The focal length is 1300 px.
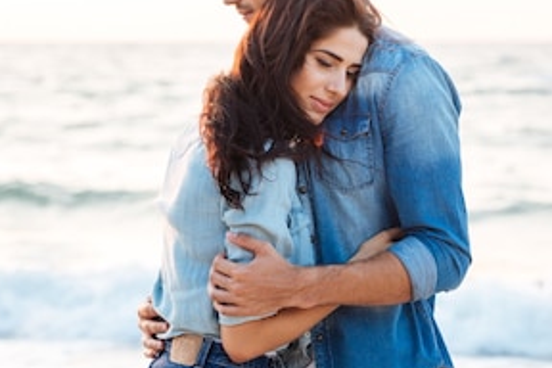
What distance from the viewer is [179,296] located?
7.97 ft

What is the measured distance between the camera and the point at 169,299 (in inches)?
97.4

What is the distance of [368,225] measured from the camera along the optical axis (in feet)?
8.29

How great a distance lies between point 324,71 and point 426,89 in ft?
0.71

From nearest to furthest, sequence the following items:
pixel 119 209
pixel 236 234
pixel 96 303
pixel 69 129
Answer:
1. pixel 236 234
2. pixel 96 303
3. pixel 119 209
4. pixel 69 129

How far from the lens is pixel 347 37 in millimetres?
2398

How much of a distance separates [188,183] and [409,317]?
545 mm

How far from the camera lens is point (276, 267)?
2295 mm

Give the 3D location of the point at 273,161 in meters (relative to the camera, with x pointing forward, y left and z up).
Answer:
(2.34, 0.00, 0.04)

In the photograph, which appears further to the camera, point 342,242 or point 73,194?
point 73,194

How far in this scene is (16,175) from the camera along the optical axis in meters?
17.0

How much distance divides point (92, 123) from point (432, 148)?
773 inches

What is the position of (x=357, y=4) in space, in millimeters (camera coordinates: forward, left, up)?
(2400, -151, 331)

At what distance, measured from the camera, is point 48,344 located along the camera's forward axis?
9.01m

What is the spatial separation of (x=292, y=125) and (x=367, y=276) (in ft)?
1.02

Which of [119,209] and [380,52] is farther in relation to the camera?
[119,209]

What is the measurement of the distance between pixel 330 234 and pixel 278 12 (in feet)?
1.45

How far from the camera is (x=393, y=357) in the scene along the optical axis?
2523 mm

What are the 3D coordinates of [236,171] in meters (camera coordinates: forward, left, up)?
(2.32, 0.07, 0.02)

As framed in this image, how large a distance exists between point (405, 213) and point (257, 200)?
0.31 m

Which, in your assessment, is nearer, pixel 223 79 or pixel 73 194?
pixel 223 79

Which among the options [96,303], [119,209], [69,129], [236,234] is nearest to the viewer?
[236,234]

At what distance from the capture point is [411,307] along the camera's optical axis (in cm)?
259
